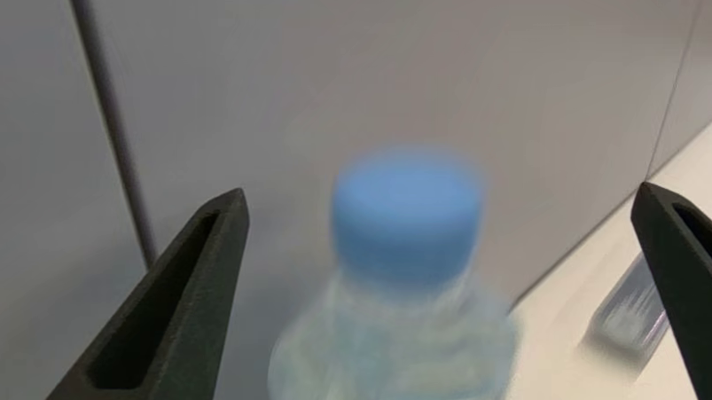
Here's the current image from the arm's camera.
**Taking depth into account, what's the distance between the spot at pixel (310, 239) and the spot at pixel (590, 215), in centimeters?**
28.2 cm

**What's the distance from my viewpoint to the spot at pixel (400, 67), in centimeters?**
18.0 cm

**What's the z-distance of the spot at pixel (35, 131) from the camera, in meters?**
0.111 m

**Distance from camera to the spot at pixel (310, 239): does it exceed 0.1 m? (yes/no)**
yes

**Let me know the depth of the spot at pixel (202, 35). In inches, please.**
5.0 in

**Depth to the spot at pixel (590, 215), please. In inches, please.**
15.6 in

